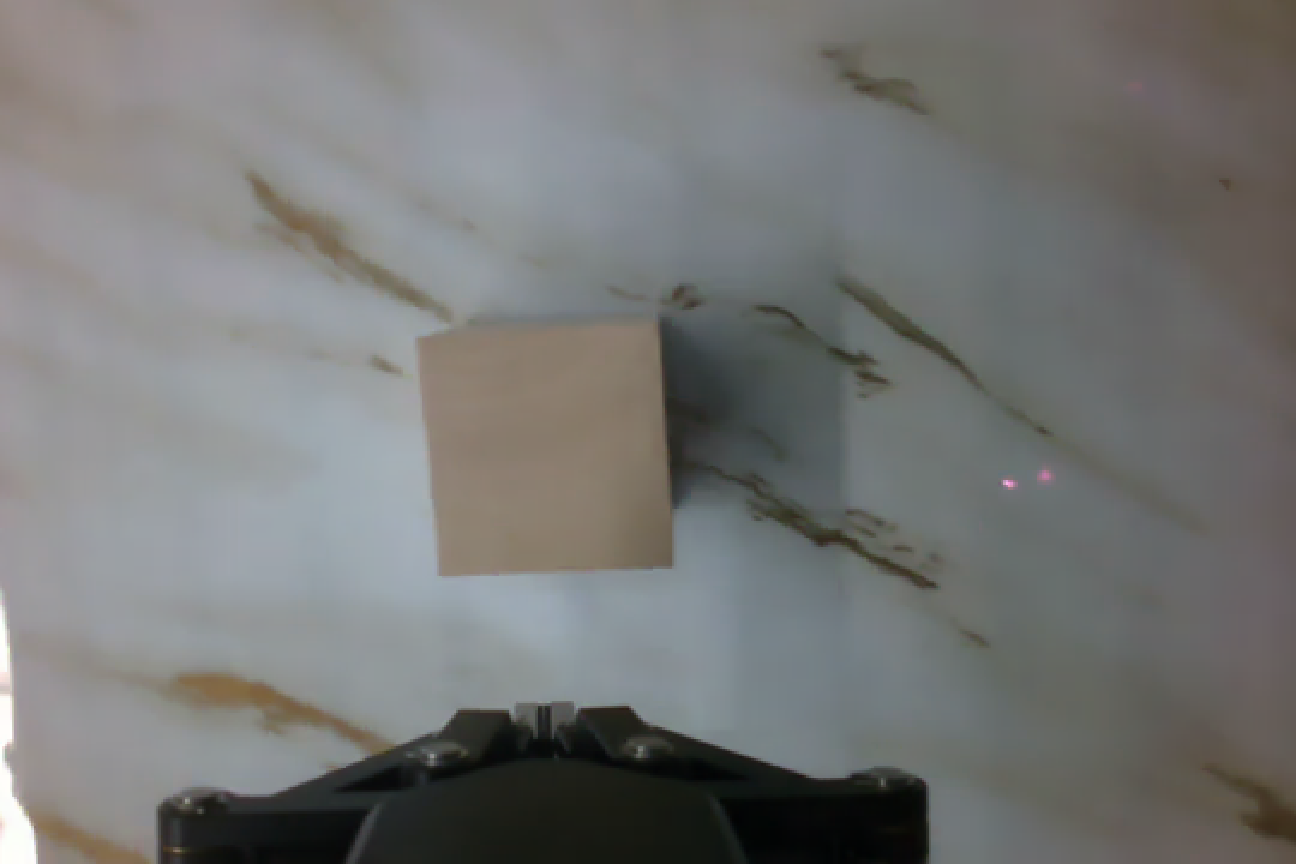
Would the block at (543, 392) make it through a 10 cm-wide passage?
yes

